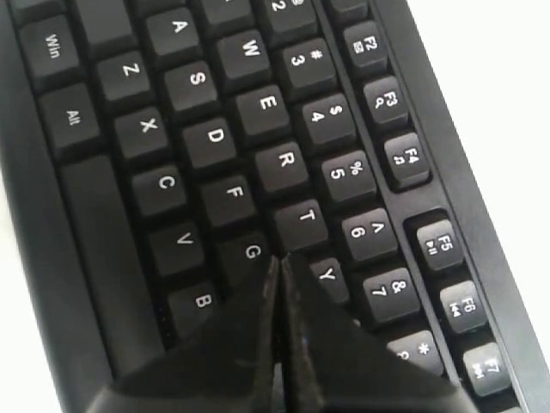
Pointing the fingers straight at the keyboard at <214, 137> calls for a shift of 2 centimeters to the left and 4 centimeters up.
Moving straight along its axis, the tool tip reaches the level of the keyboard at <214, 137> after 3 centimeters.
